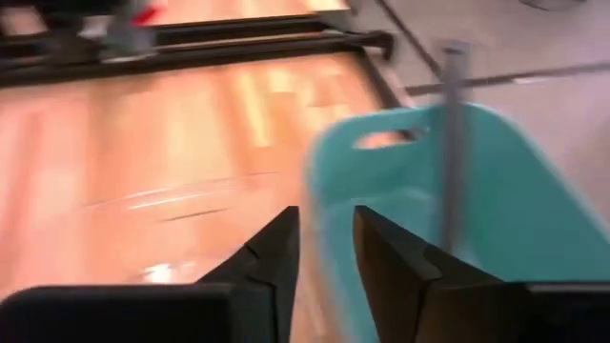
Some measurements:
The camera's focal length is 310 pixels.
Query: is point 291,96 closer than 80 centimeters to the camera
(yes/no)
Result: yes
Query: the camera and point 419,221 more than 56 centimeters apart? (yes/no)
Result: no
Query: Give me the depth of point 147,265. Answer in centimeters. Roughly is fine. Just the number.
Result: 27
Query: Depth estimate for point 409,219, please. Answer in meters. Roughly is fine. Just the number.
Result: 0.32
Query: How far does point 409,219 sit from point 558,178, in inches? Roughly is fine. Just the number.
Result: 5
